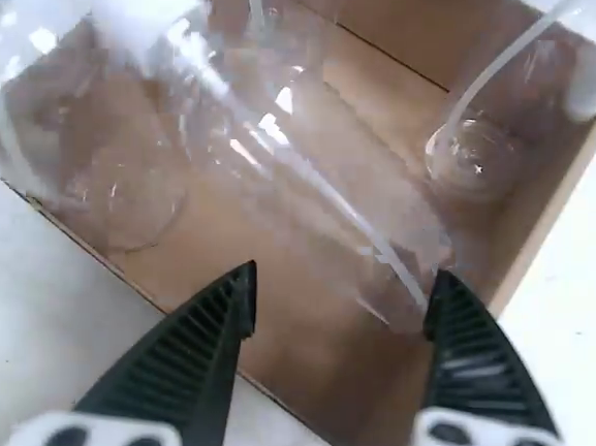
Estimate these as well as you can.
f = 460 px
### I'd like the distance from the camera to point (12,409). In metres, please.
I'd say 0.152m.

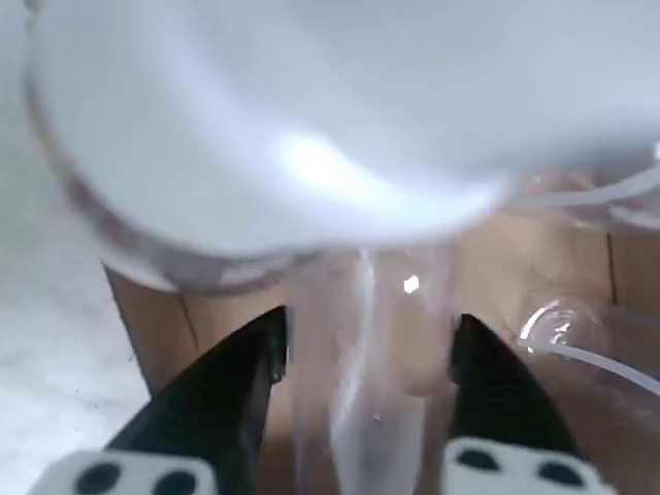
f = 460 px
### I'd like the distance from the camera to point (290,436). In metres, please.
I'd say 0.141m.

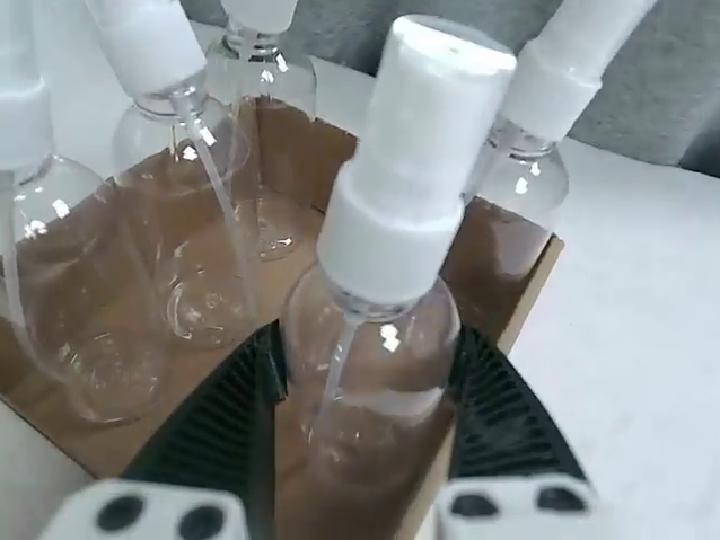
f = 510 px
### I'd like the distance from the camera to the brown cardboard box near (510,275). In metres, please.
I'd say 0.195m.

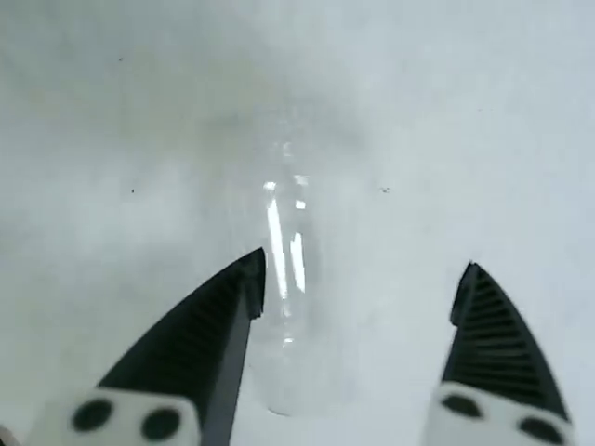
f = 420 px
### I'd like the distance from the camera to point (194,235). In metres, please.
I'd say 0.164m.

